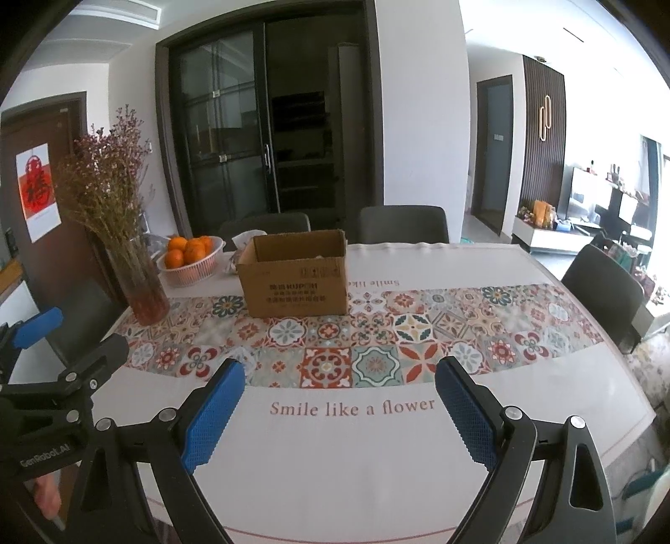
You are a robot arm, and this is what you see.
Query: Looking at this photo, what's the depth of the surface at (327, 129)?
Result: 159.4 centimeters
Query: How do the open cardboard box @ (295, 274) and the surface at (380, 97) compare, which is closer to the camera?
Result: the open cardboard box @ (295, 274)
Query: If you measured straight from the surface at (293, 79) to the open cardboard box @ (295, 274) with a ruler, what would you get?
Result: 167.9 centimeters
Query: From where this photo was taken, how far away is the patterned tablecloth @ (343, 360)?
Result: 48.3 centimeters
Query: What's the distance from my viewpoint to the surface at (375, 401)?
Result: 40.3 centimeters
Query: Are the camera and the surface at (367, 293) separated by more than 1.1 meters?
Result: nope
